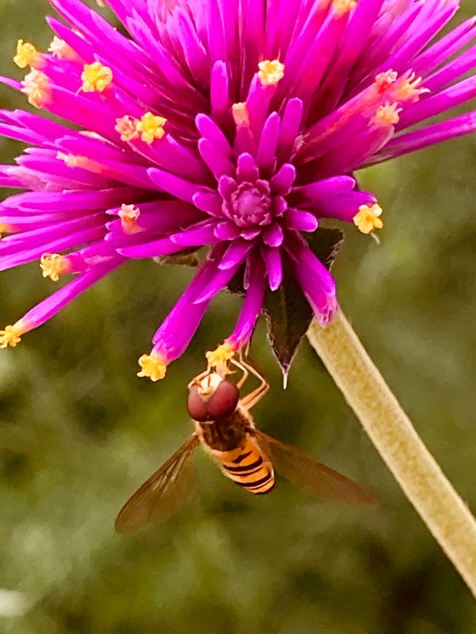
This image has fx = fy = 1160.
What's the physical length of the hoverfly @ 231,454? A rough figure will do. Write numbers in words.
two centimetres
